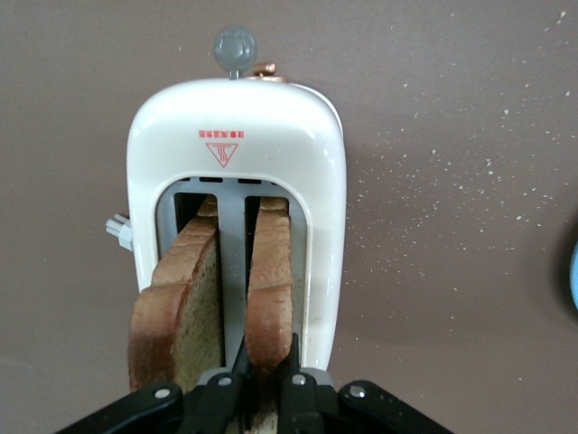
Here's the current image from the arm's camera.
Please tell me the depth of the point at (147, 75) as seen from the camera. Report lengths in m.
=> about 0.332 m
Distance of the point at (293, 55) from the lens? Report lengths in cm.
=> about 31.6 cm
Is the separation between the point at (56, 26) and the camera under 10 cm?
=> nope
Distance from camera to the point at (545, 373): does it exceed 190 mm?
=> yep
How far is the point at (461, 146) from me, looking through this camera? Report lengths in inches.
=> about 12.9 in
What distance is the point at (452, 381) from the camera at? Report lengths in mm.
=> about 416 mm
